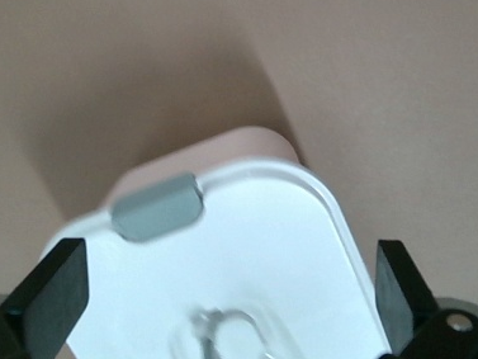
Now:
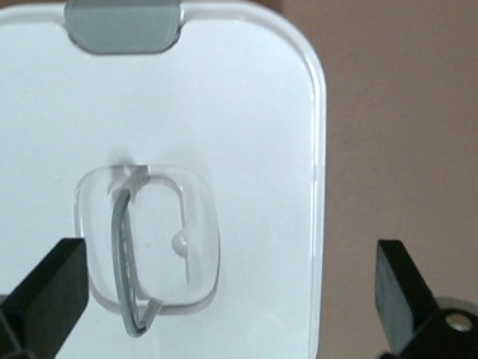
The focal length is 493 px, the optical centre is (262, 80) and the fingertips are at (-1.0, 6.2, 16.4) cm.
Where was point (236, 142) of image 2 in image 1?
[281, 268]
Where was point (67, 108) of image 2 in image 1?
[139, 286]
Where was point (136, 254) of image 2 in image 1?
out of view
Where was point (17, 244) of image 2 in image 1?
out of view
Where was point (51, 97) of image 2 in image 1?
[123, 282]
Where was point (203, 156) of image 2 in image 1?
[259, 287]
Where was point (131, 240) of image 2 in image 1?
out of view
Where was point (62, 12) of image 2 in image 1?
[109, 220]
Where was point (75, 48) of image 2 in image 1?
[128, 243]
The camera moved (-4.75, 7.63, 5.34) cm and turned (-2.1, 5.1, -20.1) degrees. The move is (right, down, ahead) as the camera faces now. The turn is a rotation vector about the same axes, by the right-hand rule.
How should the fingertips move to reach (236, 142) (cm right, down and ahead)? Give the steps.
Match in image 1: (281, 268)
Lens distortion: small
With the camera's turn undone = (281, 268) rotated by (2.1, -5.1, 20.1) degrees = (176, 237)
Shift in y = 237 - 142 = 95 px
Pixels from centre = 237 - 80 = 157 px
Depth = (focal length * move down - pixels from centre * move ahead) / shift = (493 * 7.63 - 157 * 5.34) / 95 = (3761.59 - 838.38) / 95 = 2923.21 / 95 = 30.8 cm
Right of the camera = (x - centre x) * depth / focal length = (236 - 262) * 30.8 / 493 = -1.6 cm
Down from the camera = (y - centre y) * depth / focal length = (142 - 80) * 30.8 / 493 = 3.9 cm
Offset = (right, down, depth) - fingertips = (-1.6, 3.9, 30.8) - (-1.0, 6.2, 16.4) = (-0.6, -2.3, 14.4) cm
Would closing now pinch that exact spot? no
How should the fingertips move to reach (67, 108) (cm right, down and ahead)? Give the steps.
Match in image 1: (139, 286)
Lens distortion: small
With the camera's turn undone = (139, 286) rotated by (2.1, -5.1, 20.1) degrees = (32, 209)
Shift in y = 209 - 108 = 101 px
Pixels from centre = 209 - 80 = 129 px
Depth = (focal length * move down - pixels from centre * move ahead) / shift = (493 * 7.63 - 129 * 5.34) / 101 = (3761.59 - 688.86) / 101 = 3072.73 / 101 = 30.4 cm
Right of the camera = (x - centre x) * depth / focal length = (67 - 262) * 30.4 / 493 = -12.0 cm
Down from the camera = (y - centre y) * depth / focal length = (108 - 80) * 30.4 / 493 = 1.7 cm
Offset = (right, down, depth) - fingertips = (-12.0, 1.7, 30.4) - (-1.0, 6.2, 16.4) = (-11.0, -4.5, 14.0) cm
Would closing now pinch that exact spot? no
